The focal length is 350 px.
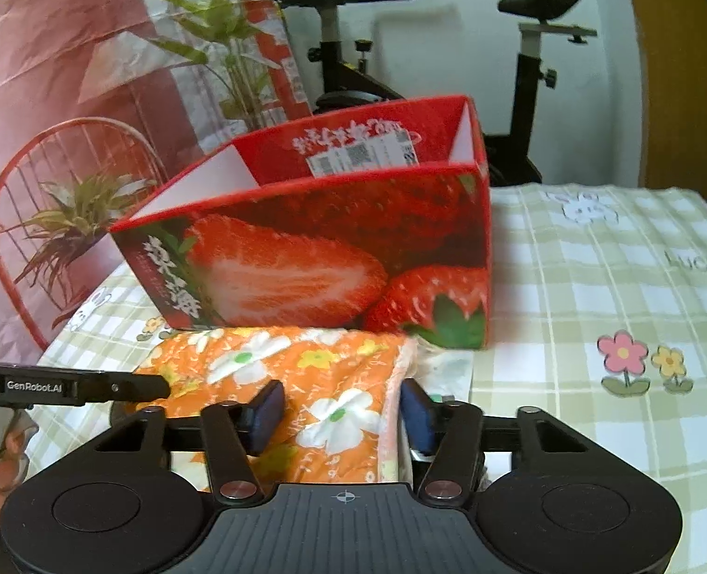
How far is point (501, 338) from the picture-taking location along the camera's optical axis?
0.739 ft

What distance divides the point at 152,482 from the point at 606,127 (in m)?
1.300

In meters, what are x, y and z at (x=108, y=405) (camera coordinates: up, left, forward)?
(-0.113, 0.239, 0.263)

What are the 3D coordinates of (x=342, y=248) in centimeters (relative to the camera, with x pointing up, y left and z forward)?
(2.2, 0.6, 19.9)

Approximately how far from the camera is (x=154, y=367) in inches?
8.52

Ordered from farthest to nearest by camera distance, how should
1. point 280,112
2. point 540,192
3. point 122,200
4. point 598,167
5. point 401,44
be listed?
point 401,44, point 598,167, point 280,112, point 122,200, point 540,192

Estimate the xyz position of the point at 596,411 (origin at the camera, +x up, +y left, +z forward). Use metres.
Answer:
(-0.071, -0.144, 0.159)

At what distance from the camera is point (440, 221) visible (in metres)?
0.169

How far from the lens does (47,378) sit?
0.418 ft

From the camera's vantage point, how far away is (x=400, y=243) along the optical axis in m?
0.186

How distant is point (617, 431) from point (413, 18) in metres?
1.276

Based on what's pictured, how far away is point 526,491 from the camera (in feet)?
0.165

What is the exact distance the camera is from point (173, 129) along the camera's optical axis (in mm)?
629

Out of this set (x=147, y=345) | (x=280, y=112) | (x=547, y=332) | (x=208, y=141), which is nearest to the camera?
(x=547, y=332)

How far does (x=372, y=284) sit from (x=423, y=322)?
0.140 ft

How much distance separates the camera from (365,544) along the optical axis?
42 mm

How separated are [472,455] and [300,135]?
0.399 m

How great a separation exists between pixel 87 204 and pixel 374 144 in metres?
0.538

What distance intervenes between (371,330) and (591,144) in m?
1.154

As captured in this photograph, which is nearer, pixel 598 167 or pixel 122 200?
pixel 122 200

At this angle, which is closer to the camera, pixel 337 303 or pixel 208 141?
pixel 337 303

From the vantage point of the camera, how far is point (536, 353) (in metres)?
0.206

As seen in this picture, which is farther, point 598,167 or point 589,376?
point 598,167
